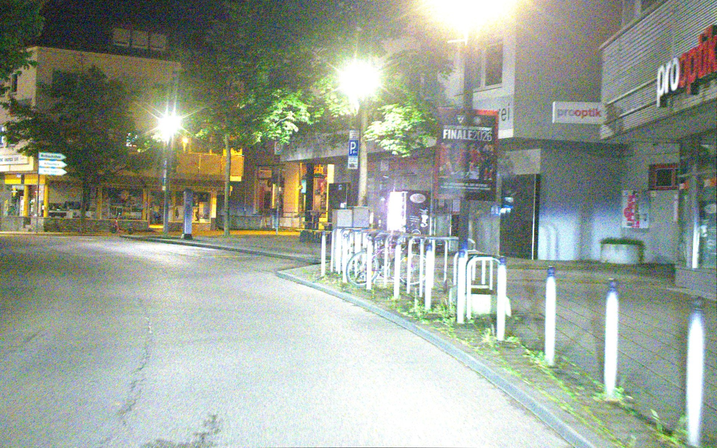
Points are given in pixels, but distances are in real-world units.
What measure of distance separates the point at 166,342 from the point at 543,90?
2153 cm

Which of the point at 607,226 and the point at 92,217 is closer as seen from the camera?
the point at 607,226

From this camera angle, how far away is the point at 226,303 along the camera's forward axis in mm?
19740

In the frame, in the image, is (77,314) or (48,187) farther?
(48,187)

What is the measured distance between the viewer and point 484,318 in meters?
16.3

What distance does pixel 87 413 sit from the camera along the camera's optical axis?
9570mm

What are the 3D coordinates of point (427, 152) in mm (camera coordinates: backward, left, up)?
(-40258, -2234, 2093)

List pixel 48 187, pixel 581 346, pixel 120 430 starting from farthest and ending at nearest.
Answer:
pixel 48 187 → pixel 581 346 → pixel 120 430

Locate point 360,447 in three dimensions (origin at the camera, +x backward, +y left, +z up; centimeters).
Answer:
(-843, -3, -149)

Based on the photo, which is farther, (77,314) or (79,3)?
(79,3)

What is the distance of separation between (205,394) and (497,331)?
5.34 meters

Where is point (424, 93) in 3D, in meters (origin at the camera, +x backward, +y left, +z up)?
(-34.32, -1.82, 3.35)

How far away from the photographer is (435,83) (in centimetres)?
3997

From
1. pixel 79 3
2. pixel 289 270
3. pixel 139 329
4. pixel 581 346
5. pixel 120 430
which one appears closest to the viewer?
pixel 120 430

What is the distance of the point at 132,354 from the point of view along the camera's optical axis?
1308cm

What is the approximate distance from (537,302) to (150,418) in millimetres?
11155

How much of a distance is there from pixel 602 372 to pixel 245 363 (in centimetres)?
351

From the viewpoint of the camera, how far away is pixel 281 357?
13.1 metres

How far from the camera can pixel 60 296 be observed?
20.6 m

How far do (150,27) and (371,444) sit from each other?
6407cm

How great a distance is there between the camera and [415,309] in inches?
710

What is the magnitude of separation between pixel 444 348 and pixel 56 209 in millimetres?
56953

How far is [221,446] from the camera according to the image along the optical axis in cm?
837
